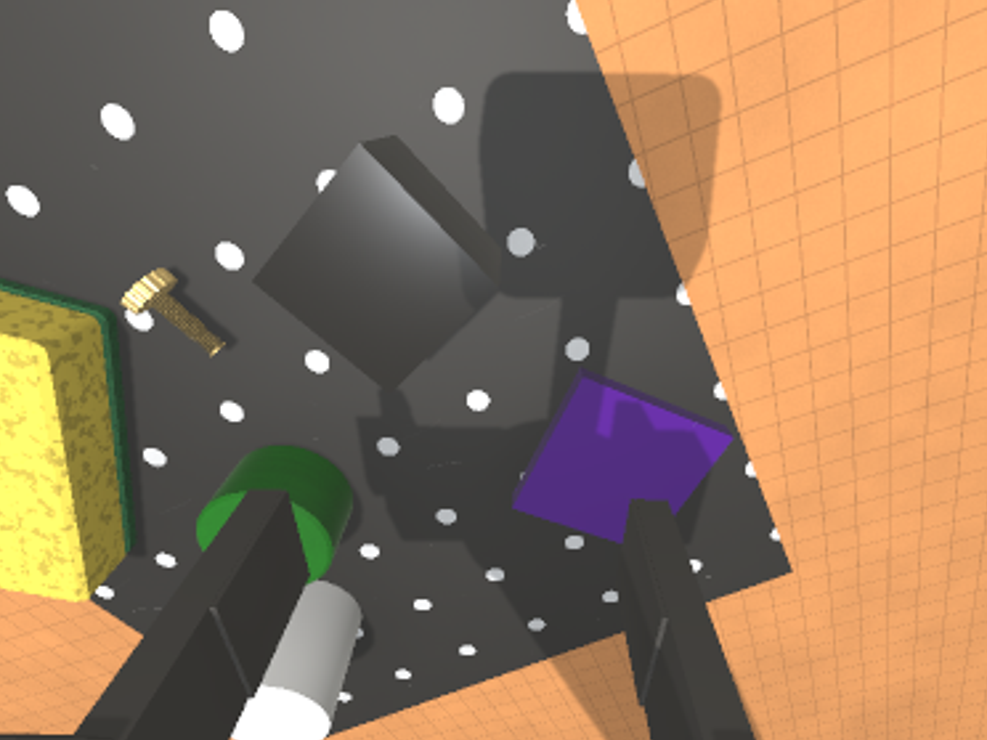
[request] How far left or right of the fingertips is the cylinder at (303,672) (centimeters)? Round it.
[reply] Left 6 cm
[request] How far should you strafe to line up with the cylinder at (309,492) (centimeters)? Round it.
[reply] Left 6 cm
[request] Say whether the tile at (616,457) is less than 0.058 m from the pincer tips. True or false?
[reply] False
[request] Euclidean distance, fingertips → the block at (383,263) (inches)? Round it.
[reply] About 2 in
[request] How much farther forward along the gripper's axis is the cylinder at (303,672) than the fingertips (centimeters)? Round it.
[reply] About 3 cm
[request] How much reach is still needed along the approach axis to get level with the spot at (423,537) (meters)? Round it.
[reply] About 0.07 m
